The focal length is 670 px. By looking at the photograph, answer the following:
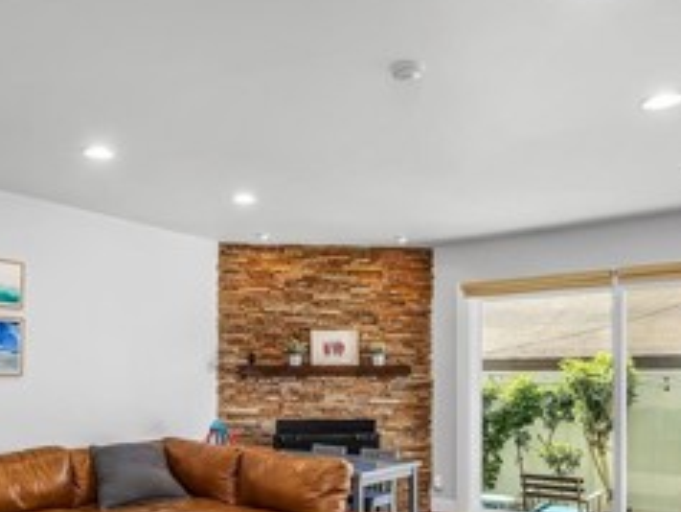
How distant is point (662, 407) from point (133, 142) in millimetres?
3980

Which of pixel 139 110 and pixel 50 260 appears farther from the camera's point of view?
pixel 50 260

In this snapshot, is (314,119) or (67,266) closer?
(314,119)

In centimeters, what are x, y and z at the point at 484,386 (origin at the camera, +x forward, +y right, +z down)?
(568, 115, 115)

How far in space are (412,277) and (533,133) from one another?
8.67 feet

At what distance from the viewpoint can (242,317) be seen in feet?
17.9

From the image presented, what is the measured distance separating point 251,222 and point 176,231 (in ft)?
2.07

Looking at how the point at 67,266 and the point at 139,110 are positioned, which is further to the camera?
the point at 67,266

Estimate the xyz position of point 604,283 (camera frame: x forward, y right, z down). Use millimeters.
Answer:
(5173, 1856, 272)

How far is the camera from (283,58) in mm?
2533

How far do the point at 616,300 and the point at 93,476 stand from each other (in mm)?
3866

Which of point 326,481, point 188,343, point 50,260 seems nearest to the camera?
point 326,481

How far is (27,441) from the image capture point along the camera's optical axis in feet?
12.7

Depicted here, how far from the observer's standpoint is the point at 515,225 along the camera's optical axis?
17.0ft

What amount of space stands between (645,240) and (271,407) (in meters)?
3.00

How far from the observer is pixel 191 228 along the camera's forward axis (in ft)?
16.6

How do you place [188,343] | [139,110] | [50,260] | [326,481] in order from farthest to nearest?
[188,343], [50,260], [326,481], [139,110]

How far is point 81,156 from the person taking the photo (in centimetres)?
346

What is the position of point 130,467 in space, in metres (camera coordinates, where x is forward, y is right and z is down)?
(3.84, -1.32, 1.31)

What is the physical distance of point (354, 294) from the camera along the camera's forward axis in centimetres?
576

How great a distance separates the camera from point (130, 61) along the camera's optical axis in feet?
8.21

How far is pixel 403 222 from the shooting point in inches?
198

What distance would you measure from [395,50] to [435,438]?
3.94m
